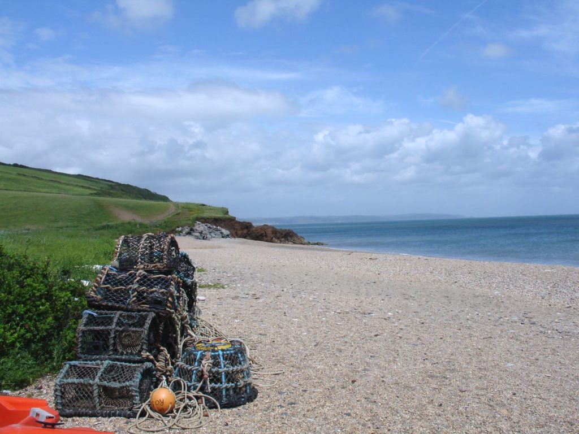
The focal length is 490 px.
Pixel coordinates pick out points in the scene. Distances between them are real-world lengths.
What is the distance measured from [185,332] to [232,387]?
1323 millimetres

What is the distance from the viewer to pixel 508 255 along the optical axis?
33344mm

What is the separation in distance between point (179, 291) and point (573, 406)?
15.4ft

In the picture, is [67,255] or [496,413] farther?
[67,255]

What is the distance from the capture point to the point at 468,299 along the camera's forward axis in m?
12.8

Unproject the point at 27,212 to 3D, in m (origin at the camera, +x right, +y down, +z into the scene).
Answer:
(-23.05, -0.37, 43.22)

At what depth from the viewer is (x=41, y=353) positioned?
5.93 meters

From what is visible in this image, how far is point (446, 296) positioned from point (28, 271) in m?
10.2

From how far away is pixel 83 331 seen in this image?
534cm

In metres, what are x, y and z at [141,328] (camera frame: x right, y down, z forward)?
(-1.59, 1.20, 5.27)

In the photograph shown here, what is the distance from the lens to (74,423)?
4660 mm

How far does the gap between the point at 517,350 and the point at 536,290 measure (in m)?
8.23

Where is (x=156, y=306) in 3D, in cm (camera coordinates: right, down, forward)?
(-151, 101, 558)

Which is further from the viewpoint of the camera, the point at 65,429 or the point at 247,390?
the point at 247,390

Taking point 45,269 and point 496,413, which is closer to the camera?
point 496,413

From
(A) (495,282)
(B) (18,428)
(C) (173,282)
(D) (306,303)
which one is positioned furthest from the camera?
(A) (495,282)

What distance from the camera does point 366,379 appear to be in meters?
6.04

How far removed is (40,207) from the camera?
45.5 meters

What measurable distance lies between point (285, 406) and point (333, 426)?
2.16 feet

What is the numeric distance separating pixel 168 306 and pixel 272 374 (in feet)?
5.28

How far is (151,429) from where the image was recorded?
4.54 meters

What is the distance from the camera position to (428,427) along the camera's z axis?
4.73 meters

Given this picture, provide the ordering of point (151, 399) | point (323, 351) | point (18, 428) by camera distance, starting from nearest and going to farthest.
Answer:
point (18, 428), point (151, 399), point (323, 351)
